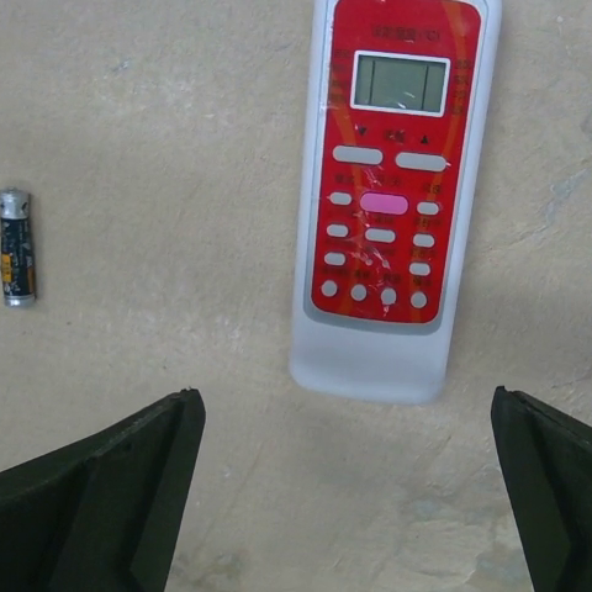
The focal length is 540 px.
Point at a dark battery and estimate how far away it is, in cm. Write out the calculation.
Position in the image: (15, 200)
Edges: (13, 187), (20, 306)
Size in the image = √((20 − 13)² + (306 − 187)²) = 119 px
Actual size ≈ 4.3 cm
Distance = focal length × actual size / size in the image = 540 × 4.3 / 119 = 19.5 cm
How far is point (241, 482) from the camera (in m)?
0.217
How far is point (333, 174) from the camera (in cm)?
16.4
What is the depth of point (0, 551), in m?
0.064
